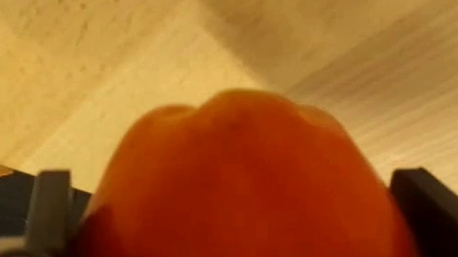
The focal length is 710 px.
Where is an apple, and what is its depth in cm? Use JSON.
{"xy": [254, 239], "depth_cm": 11.7}
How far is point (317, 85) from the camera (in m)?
0.187
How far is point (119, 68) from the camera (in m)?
0.195
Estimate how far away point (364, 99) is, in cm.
19.0
